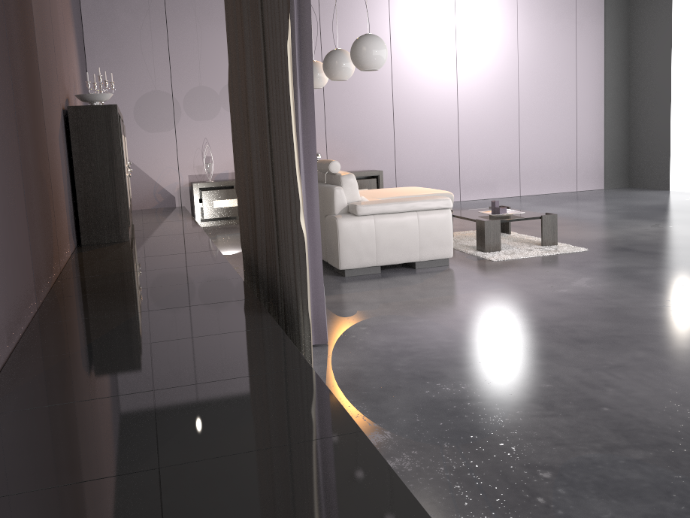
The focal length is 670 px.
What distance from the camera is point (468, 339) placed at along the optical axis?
3.37m

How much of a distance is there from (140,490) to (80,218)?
13.4 ft

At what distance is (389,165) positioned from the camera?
9.38 m

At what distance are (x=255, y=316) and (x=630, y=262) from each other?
10.8 feet

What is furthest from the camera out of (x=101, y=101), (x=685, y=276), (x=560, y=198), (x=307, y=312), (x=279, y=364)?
(x=560, y=198)

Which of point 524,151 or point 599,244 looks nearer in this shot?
point 599,244

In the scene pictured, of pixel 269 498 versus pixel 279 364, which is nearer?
pixel 269 498

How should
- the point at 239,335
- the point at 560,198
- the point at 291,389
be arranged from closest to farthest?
the point at 291,389, the point at 239,335, the point at 560,198

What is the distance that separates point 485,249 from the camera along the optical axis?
558 cm

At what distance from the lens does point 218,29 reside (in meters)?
8.39

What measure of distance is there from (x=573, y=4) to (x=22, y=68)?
8751mm

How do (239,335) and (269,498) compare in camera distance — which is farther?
(239,335)

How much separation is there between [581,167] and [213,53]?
229 inches

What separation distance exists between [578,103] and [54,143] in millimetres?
8141

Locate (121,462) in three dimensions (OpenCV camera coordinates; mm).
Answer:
(-529, 481, 1595)

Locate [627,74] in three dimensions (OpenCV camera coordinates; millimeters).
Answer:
(4418, -2887, 10323)

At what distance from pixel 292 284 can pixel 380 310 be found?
1.06 meters

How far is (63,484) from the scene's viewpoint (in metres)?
1.51

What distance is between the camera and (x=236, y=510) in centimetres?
137

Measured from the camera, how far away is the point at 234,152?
175 inches

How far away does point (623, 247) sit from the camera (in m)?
5.58

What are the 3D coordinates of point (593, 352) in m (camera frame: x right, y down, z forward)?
(1.13, 0.43, 3.08)

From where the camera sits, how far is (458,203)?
9.56 metres
